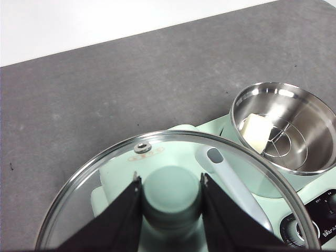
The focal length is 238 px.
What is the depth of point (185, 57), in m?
0.622
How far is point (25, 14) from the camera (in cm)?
49.0
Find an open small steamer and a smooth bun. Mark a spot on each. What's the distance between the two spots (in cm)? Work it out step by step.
Open small steamer: at (315, 157), depth ≈ 36.5 cm
Smooth bun: at (255, 132), depth ≈ 34.6 cm
Difference across the image ≈ 10.4 cm
Depth difference = 36.5 − 34.6 = 1.9 cm
Straight-line distance = √(difference across the image² + depth difference²) = √(10.4² + 1.9²) = 10.6 cm
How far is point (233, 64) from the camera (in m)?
0.617
